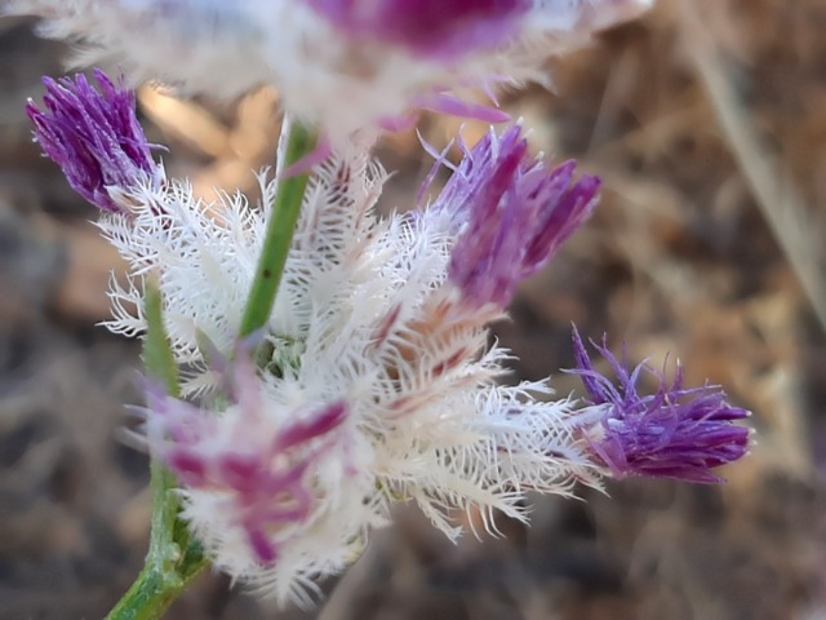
<question>How much distance separates the camera from the flower stalk seen at [278, 226] in inches? No need to be exact.</question>
<answer>Its depth is about 3 inches.</answer>
<question>I want to know how far the flower cluster seen at [360, 349] is from the camera. [inches] No need to be exact.</question>
<answer>The depth is 3 inches.</answer>
<question>Could you estimate how far the purple floret seen at [510, 216] is from the camera in inches? No need to be exact.</question>
<answer>About 3 inches.</answer>
<question>What's the range from the camera to pixel [314, 53] in inches? No need to be exact.</question>
<answer>The depth is 2 inches.</answer>
<question>Compute the depth of pixel [662, 428] in camera coordinates. [inches] No need to be exact.</question>
<answer>3 inches.</answer>
